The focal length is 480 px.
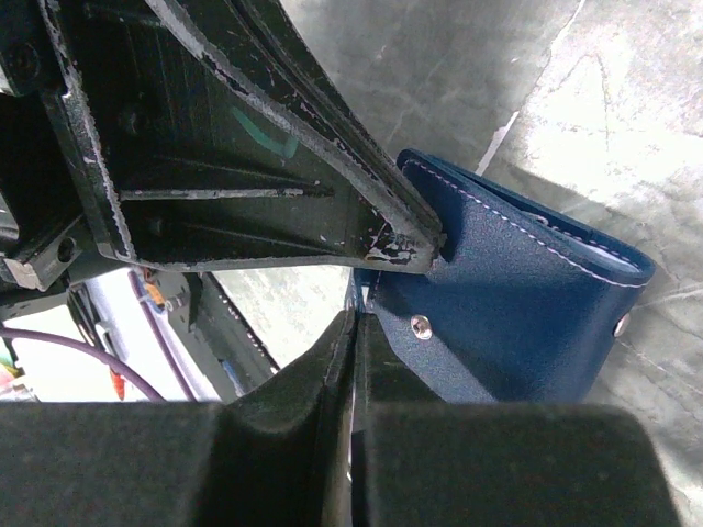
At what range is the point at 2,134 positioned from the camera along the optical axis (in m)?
0.10

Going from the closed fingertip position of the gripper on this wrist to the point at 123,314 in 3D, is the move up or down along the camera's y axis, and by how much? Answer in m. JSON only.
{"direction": "down", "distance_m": 0.047}

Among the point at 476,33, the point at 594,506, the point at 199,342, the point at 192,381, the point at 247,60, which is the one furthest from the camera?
the point at 192,381

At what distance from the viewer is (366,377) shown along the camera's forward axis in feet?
0.29

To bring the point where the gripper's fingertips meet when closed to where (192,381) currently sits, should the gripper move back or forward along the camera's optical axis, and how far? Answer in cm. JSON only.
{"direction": "forward", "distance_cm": 32.2}

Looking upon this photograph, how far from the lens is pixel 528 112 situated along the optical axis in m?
0.12

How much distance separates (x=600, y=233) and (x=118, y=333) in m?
0.72

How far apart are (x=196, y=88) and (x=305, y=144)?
0.03 m

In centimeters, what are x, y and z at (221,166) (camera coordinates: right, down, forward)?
(-3.2, -2.4, 12.0)

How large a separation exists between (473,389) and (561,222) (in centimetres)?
5.8

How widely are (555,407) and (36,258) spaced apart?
0.374ft

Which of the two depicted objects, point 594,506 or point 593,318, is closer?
point 594,506

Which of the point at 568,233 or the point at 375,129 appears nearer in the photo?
the point at 568,233

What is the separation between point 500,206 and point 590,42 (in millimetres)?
41

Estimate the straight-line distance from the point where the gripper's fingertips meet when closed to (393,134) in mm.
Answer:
62

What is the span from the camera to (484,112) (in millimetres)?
127

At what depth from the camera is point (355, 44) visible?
0.15m

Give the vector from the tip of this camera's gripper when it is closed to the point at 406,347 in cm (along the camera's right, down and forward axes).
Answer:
(1.7, 1.0, 0.9)

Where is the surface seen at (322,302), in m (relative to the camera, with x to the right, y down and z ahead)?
(-0.014, 0.019, 0.230)

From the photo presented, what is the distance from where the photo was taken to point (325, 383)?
0.287 feet

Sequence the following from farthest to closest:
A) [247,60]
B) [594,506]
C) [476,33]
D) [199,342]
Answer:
[199,342] > [476,33] > [247,60] > [594,506]

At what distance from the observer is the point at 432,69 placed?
135 millimetres

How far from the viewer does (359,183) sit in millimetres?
115

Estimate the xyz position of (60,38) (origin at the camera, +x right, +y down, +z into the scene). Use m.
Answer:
(-0.052, -0.041, 0.088)

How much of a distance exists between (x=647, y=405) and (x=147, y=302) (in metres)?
0.46

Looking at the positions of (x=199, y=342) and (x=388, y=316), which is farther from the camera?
(x=199, y=342)

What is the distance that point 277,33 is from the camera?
109 millimetres
